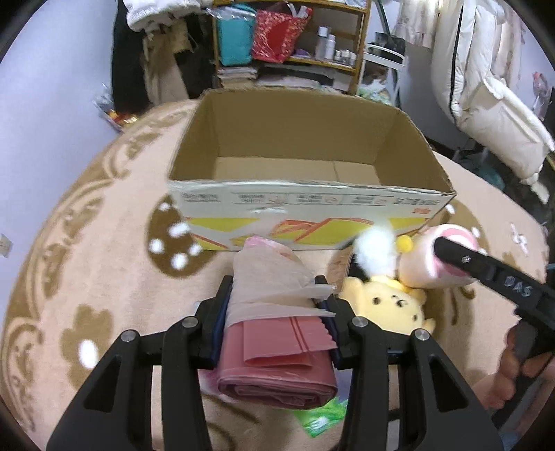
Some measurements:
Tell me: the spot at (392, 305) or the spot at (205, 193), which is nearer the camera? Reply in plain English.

Of the spot at (392, 305) and the spot at (205, 193), the one in front from the camera's view is the spot at (205, 193).

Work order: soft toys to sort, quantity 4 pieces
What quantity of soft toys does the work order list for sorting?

The work order lists 4 pieces.

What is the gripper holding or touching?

It appears to be holding a soft pink and pale beige item between its black fingers.

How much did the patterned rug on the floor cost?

Can't tell from the photo.

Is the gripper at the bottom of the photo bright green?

No, it's black.

